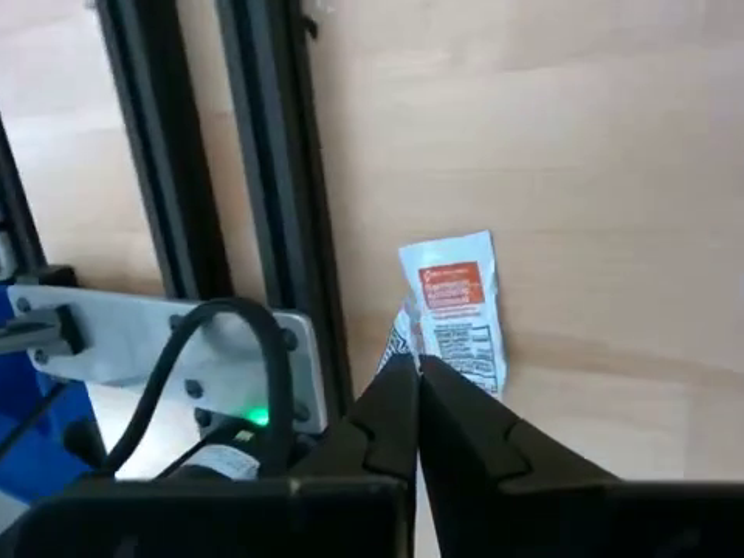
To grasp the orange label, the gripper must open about 14 millimeters.
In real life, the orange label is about 20 millimeters long.
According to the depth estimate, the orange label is 167 millimeters from the camera.
